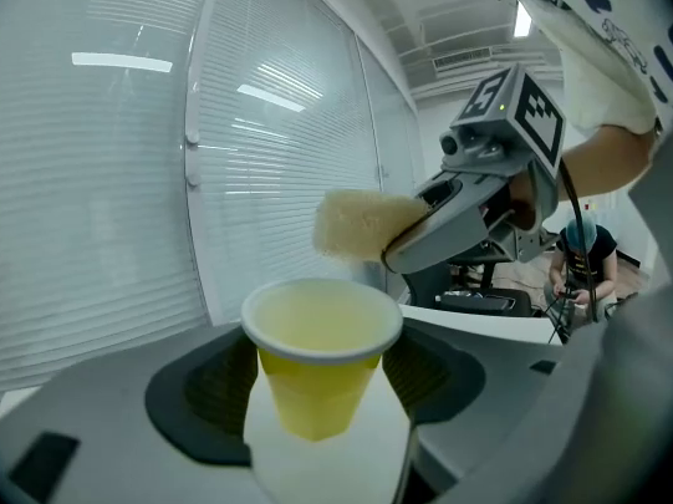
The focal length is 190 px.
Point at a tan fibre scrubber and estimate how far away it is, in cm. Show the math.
Pixel: (357, 223)
Endpoints: (365, 260), (375, 192)
Apparent span = √((375 - 365)² + (260 - 192)²) = 69 px
True span ≈ 4.4 cm
Distance from the camera = focal length · true span / apparent span = 190 · 4.4 / 69 = 12.1 cm
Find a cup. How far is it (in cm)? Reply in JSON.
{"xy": [321, 360], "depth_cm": 6.4}
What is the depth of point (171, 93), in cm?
31.1
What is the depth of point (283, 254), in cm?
57.6
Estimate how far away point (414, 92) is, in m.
2.546
